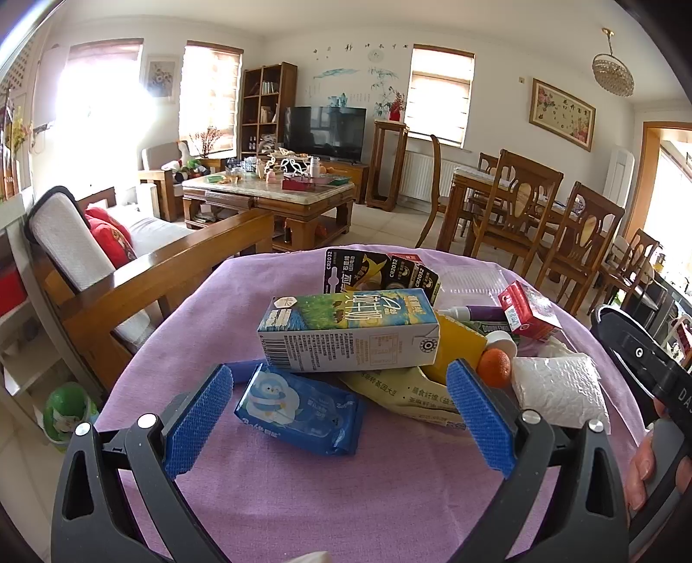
Could you estimate how far pixel (461, 382) is from the camera in m?
about 0.10 m
Where in the image do you see a milk carton, and how far from the camera (in m)?
(348, 331), 0.16 m
